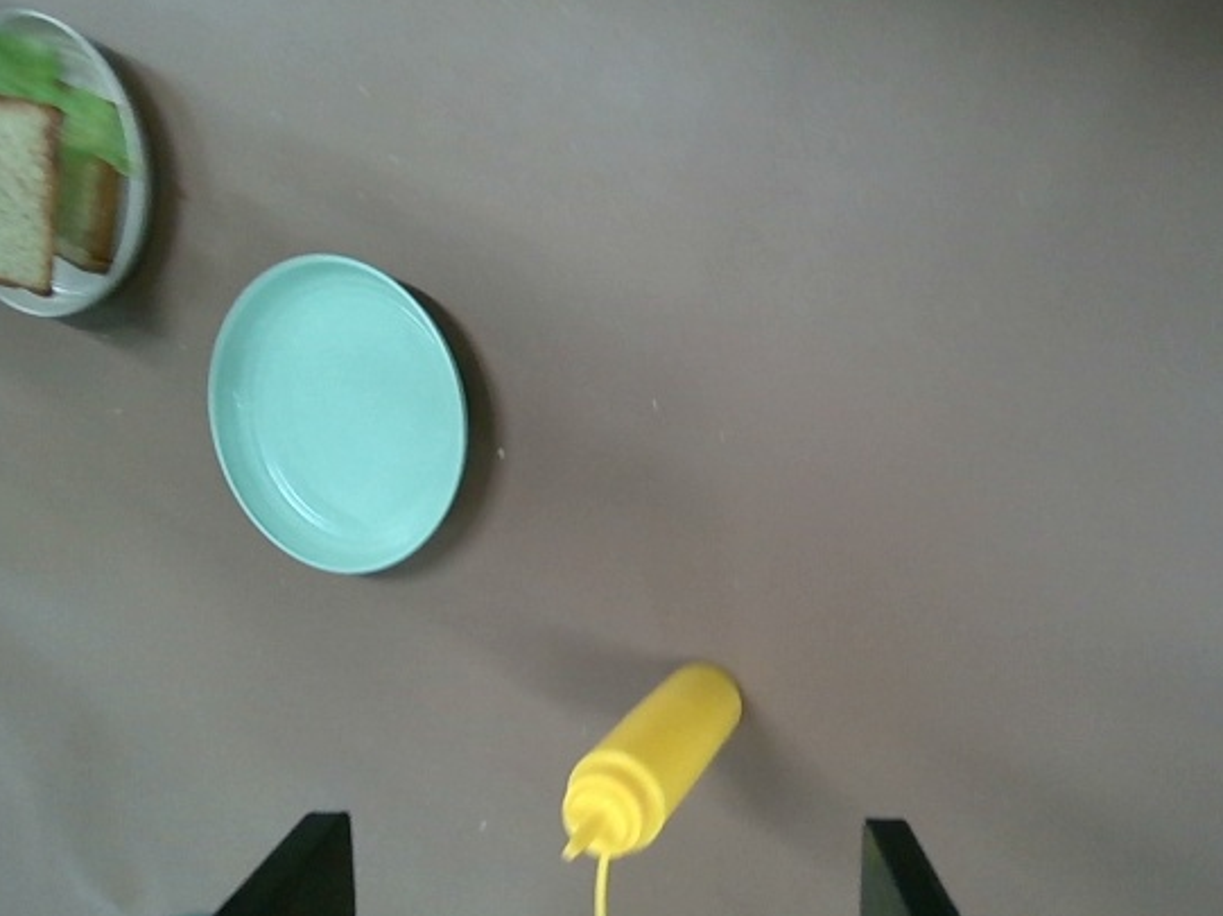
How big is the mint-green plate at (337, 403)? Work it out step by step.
Physical size ≈ 19.9 cm
Edges: (336, 256), (336, 571)
Size in the image = 571 - 256 = 315 px
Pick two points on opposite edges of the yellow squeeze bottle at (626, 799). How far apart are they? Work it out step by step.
Physical size ≈ 4.6 cm
Edges: (573, 772), (665, 820)
Size in the image = √((665 - 573)² + (820 - 772)²) = 104 px
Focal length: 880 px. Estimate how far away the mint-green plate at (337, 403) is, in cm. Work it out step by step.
Distance = focal length × physical size / size in the image = 880 × 19.9 / 315 = 55.6 cm
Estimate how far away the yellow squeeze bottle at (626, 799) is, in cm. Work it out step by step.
Distance = focal length × physical size / size in the image = 880 × 4.6 / 104 = 38.9 cm
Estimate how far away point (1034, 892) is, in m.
0.469
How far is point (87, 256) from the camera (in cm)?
60.3
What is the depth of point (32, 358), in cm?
67.0
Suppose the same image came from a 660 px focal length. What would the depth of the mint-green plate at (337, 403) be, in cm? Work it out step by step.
Distance = focal length × physical size / size in the image = 660 × 19.9 / 315 = 41.7 cm
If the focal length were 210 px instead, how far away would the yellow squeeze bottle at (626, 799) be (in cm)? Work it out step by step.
Distance = focal length × physical size / size in the image = 210 × 4.6 / 104 = 9.3 cm
